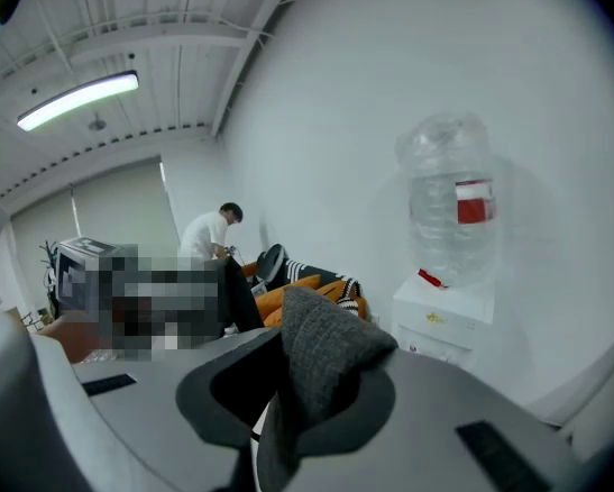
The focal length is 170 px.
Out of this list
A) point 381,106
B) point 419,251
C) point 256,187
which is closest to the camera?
point 419,251

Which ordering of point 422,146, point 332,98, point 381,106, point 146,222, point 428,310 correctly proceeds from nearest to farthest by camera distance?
point 422,146 < point 428,310 < point 381,106 < point 332,98 < point 146,222

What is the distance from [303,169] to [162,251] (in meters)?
2.66

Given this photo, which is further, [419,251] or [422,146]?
[419,251]

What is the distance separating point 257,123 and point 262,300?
163.2 centimetres

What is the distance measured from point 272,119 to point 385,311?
1.67 metres

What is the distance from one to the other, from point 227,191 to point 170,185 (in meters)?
0.96

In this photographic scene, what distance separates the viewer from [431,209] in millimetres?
388

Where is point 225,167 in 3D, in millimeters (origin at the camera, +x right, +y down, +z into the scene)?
(-1393, -1353, 2553)

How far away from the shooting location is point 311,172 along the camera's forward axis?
3.574 feet

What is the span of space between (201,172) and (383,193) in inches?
111.58

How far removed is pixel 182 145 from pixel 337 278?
312.6 centimetres

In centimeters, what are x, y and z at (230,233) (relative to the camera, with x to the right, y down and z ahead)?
(-127.0, -21.5, 264.6)

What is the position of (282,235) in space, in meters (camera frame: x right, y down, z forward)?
(-0.243, -0.105, 1.655)

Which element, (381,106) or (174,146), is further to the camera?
(174,146)

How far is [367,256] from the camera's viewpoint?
93.5 centimetres

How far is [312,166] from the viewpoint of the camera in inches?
41.87

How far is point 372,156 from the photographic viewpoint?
2.406 ft

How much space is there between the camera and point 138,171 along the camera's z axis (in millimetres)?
1856

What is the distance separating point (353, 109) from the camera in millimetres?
702

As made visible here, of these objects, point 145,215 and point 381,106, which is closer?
point 381,106

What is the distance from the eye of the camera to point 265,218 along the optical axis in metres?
1.84

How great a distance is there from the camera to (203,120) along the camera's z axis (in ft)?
6.95
